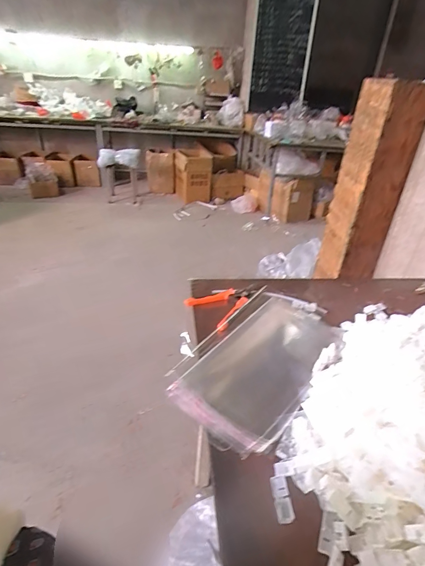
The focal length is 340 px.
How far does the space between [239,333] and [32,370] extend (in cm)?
128.6

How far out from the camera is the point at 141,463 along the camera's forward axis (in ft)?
3.91

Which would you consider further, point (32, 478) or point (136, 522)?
point (32, 478)

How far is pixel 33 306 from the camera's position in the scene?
1909mm

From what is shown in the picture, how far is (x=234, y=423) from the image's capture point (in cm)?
53.3

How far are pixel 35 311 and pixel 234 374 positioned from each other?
63.66 inches

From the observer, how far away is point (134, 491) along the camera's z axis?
3.654ft

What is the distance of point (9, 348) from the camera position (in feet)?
5.47

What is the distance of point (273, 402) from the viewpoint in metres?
0.57

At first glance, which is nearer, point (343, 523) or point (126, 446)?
point (343, 523)

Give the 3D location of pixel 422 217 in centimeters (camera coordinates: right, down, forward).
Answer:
(79.5, -24.9, 127.3)

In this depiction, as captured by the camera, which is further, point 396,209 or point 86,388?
point 86,388

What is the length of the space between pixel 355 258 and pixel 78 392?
4.532 feet

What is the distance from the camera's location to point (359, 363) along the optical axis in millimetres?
579

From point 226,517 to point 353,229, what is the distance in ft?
4.21

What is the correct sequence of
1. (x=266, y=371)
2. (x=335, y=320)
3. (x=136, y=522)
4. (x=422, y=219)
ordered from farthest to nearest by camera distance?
1. (x=422, y=219)
2. (x=136, y=522)
3. (x=335, y=320)
4. (x=266, y=371)

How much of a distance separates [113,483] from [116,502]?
0.213 feet

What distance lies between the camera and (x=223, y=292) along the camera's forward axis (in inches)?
32.91

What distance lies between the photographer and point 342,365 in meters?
0.60

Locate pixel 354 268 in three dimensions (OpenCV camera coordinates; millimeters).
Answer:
(654, -69, 1550)

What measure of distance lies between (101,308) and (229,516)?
5.436 feet

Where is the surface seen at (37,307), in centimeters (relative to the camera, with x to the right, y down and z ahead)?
(-98.4, 14.1, 189.6)

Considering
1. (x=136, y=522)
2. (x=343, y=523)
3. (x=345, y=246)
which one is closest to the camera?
(x=343, y=523)
